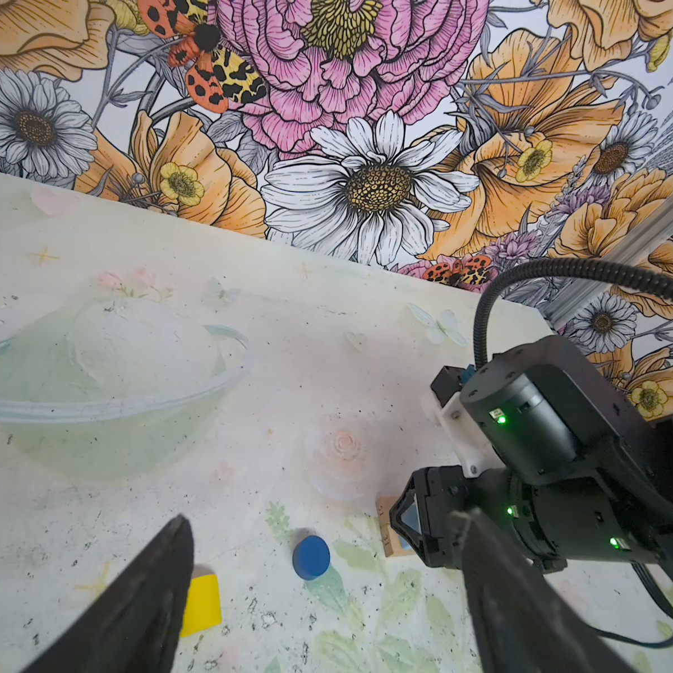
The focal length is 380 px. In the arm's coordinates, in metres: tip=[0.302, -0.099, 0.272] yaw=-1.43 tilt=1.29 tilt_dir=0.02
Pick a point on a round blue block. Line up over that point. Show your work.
Round blue block: pixel (312, 550)
Spot straight below the gripper: (177, 671)
Gap right in the image ≈ 0.090 m
Gap up in the image ≈ 0.076 m
Image right, in the arm's axes = (cos(yaw), sin(yaw)) = (cos(-1.43), sin(-1.43)) = (0.140, -0.990)
Image up, in the arm's axes = (-sin(yaw), cos(yaw)) = (0.990, 0.140)
Move = gap right · image right + gap up · image up = 0.090 · (0.140, -0.990) + 0.076 · (0.990, 0.140) = (0.088, -0.078) m
Target = tip + move = (0.302, -0.099) + (0.088, -0.078) = (0.390, -0.177) m
Distance to move = √(0.088² + (-0.078)²) = 0.118 m
Already lined up (within 0.02 m)? 0.118 ≥ 0.02, so no
